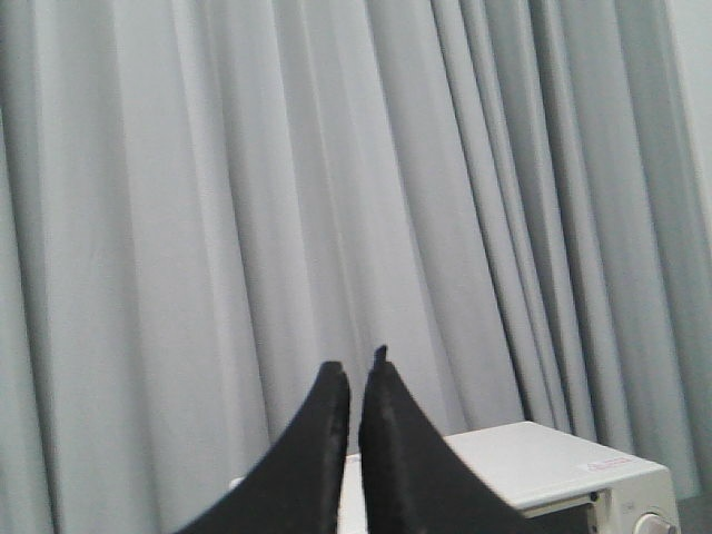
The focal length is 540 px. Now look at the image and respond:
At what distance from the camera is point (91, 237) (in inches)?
27.00

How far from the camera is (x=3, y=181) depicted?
2.161 ft

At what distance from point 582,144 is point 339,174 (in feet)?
1.48

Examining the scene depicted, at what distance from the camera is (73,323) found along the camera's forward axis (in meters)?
0.66

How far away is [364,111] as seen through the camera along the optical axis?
31.88 inches

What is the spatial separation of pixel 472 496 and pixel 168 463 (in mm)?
718

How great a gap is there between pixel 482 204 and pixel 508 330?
0.21 metres

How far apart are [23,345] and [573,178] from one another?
0.84 metres

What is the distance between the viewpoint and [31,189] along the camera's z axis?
0.68m

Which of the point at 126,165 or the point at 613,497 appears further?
the point at 126,165

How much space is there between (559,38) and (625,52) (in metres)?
0.16

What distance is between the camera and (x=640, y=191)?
942 mm

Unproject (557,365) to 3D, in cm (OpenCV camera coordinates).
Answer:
(33.4, 20.5, 91.3)

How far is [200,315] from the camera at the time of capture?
0.72 m

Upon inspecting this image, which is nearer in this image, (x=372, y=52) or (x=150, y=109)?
(x=150, y=109)

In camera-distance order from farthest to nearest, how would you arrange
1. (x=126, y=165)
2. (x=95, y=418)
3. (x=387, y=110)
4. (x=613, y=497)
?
(x=387, y=110), (x=126, y=165), (x=95, y=418), (x=613, y=497)

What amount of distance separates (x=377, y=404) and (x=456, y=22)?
0.89 metres

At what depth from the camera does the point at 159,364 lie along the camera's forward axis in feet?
2.30

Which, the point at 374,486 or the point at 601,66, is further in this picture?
the point at 601,66

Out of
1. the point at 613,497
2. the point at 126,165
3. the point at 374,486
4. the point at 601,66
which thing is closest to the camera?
the point at 374,486

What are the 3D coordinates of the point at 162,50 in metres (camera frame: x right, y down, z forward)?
(-0.266, -0.263, 0.754)

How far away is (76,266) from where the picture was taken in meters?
0.67

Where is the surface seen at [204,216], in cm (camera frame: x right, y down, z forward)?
(-20.4, -3.5, 73.1)
